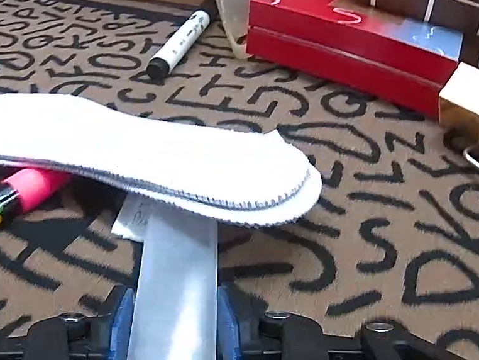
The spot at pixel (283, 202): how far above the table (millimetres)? About 30 mm.
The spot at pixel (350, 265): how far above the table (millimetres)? About 0 mm.
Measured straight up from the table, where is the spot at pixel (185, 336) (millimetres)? About 29 mm.
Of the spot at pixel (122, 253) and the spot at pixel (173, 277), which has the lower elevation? The spot at pixel (122, 253).
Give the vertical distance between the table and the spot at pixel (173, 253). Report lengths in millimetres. About 25 mm.
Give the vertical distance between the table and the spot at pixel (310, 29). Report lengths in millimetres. About 39 mm.
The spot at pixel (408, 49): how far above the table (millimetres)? About 45 mm.
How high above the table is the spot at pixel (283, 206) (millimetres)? About 30 mm.
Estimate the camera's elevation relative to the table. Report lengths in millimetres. About 150 mm.
